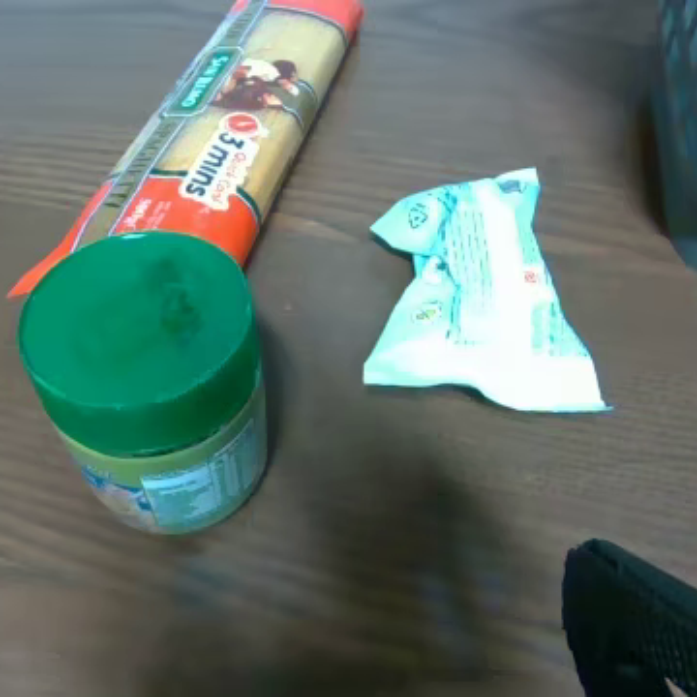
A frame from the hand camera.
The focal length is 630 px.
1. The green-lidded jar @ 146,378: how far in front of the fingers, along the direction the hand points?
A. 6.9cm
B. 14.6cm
A
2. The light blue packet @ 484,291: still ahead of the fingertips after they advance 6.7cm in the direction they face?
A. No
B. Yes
B
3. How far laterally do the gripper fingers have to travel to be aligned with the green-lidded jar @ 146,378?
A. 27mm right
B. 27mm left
B
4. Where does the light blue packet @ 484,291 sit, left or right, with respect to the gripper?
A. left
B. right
B
